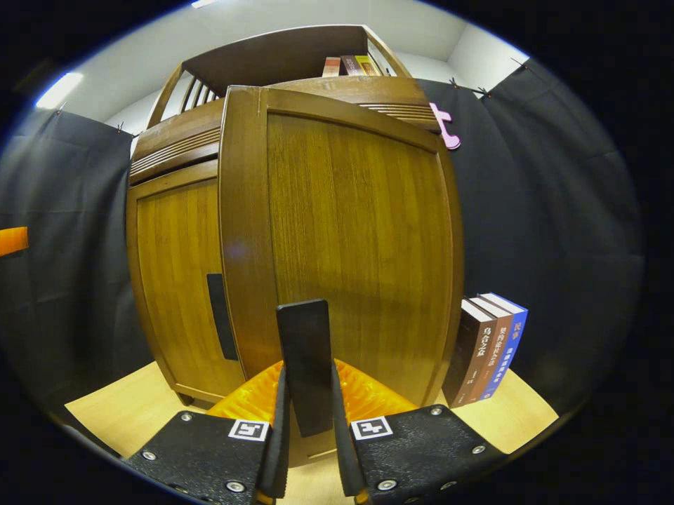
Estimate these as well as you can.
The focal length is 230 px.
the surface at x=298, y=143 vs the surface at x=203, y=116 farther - the surface at x=203, y=116
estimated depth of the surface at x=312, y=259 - 7.0 in
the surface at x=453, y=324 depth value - 11.2 in
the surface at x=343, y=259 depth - 7.5 in
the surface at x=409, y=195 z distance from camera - 8.9 in
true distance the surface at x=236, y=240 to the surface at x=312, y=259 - 2.4 in
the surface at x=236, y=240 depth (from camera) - 5.8 in
